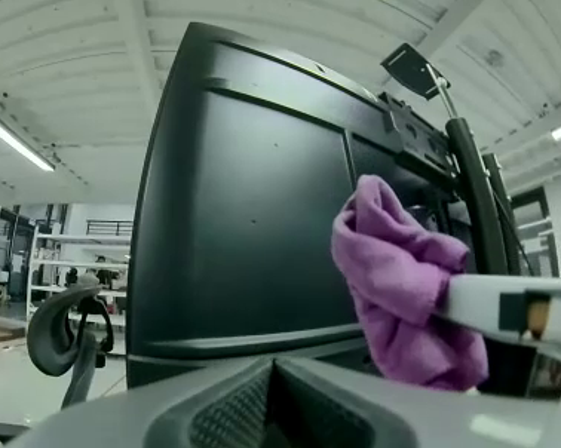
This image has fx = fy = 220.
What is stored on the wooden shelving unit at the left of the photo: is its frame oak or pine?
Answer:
Neither; the shelving is white.
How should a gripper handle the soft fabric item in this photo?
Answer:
Pinch a raised fold gently and lift slowly so it doesn't slip or snag.
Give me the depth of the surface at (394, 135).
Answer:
31.8cm
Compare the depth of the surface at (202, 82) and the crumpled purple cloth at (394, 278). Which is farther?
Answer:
The surface at (202, 82)
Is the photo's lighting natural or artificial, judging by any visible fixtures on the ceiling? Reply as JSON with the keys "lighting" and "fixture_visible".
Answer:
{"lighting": "artificial", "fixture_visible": true}
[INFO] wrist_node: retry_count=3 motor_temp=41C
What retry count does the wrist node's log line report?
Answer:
The log line reports a retry count of 3.
